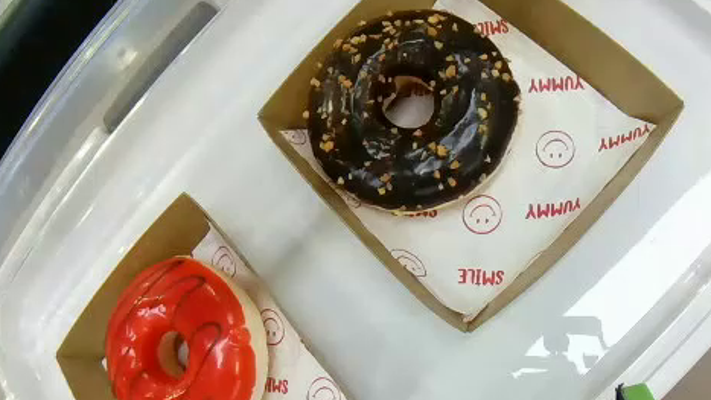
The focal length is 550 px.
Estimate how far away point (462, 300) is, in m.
0.239
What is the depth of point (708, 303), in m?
0.205
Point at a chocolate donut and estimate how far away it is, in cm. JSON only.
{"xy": [407, 52], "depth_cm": 23.8}
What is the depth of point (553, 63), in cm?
25.3
